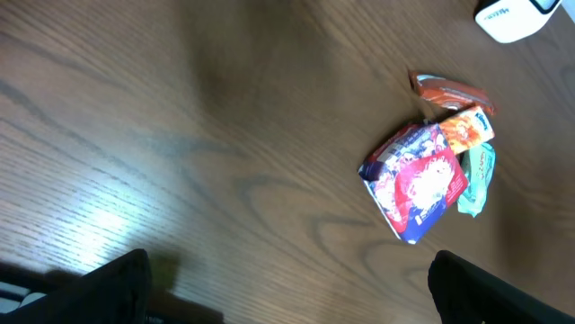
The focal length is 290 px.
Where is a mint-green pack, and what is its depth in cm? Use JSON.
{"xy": [478, 165], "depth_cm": 44.2}
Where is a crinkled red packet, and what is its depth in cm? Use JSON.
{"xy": [452, 94], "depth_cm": 41.7}
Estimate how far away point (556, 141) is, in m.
0.57
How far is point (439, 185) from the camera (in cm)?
38.7
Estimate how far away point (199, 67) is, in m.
0.32
